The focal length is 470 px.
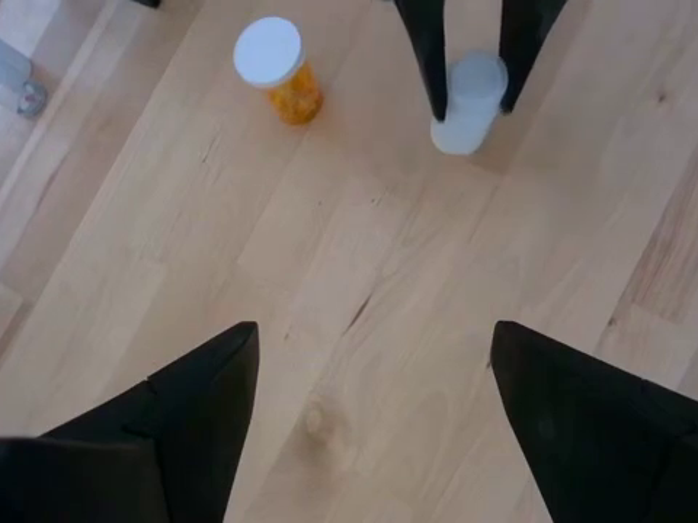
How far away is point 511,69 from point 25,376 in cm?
40.6

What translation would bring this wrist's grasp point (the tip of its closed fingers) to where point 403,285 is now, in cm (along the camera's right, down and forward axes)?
(3.0, -0.4, 20.6)

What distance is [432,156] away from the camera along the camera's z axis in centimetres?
32.7

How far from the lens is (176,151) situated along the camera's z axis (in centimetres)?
37.0

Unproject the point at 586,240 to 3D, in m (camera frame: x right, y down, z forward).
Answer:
(0.148, -0.013, 0.298)

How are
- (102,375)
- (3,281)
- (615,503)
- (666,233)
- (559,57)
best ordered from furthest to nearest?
(3,281) > (102,375) > (559,57) > (666,233) > (615,503)

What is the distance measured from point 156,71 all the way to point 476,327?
1.071 feet

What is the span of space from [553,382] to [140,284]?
0.34 metres

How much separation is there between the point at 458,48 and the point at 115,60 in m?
0.29

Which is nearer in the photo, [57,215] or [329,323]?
[329,323]

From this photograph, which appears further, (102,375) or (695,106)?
(102,375)

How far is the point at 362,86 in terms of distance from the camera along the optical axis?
34.7 centimetres

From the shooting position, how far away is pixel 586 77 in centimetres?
31.6

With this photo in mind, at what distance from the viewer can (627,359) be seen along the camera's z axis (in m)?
0.28

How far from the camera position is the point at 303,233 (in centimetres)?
33.6

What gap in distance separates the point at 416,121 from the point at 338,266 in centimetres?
11.6

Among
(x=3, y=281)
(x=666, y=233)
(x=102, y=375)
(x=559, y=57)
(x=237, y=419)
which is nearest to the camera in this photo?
(x=237, y=419)

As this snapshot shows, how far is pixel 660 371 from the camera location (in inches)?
10.95

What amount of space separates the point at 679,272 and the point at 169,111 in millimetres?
379

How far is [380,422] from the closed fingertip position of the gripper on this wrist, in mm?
211

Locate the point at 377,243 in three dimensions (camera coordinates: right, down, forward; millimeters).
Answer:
(19, -12, 324)

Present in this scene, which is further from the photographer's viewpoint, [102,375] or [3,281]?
[3,281]

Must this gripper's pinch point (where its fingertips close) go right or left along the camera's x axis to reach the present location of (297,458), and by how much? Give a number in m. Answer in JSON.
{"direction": "left", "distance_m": 0.040}

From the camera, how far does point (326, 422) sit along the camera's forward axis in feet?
1.01

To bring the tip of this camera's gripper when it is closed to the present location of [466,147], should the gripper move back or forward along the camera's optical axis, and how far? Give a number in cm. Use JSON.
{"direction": "forward", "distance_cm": 15.6}

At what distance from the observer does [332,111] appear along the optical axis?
0.35m

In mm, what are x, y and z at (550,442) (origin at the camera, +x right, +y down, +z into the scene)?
(34, 31, 82)
